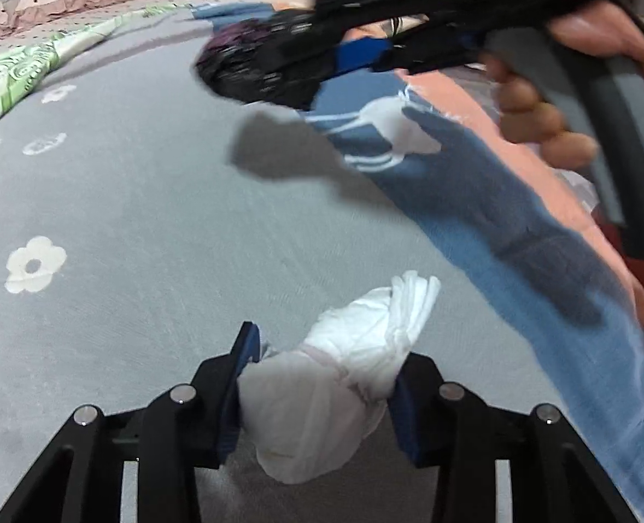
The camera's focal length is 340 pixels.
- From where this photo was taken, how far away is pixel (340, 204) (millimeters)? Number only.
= 205
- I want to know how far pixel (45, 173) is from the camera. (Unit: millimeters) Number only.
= 193
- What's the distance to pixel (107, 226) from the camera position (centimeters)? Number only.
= 17.6
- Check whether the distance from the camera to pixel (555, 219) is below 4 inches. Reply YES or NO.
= NO
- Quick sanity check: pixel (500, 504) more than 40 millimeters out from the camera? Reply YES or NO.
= YES
